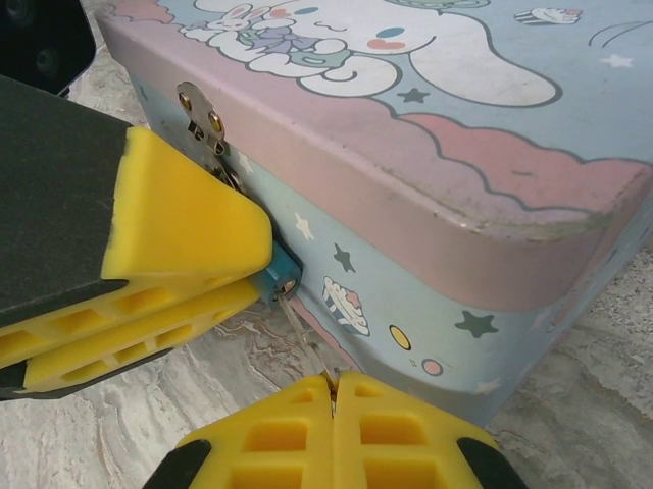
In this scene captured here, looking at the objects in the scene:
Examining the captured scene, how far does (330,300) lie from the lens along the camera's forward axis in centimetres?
10.5

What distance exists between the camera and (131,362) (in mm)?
113

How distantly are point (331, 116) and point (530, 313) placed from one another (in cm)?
4.7

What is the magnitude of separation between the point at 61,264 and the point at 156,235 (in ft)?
0.052

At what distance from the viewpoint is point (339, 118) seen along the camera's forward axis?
0.232 ft

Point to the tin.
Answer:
(490, 256)

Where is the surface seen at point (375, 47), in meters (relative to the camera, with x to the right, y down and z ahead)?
(0.011, -0.044, 0.088)

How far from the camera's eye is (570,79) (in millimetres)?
70

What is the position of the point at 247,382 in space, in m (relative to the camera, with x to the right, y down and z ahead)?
(-0.035, 0.060, 0.173)

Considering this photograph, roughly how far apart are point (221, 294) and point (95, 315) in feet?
0.108

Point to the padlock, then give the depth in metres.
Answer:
(278, 276), 0.101 metres

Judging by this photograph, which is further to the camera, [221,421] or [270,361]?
[270,361]

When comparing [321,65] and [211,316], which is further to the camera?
[211,316]

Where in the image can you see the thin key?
[307, 347]

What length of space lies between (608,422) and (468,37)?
12.3 cm

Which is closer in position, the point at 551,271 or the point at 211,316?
the point at 551,271

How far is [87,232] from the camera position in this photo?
0.225ft

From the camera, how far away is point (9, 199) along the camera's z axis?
67mm

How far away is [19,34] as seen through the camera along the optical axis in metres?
0.116

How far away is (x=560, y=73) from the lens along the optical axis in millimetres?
72
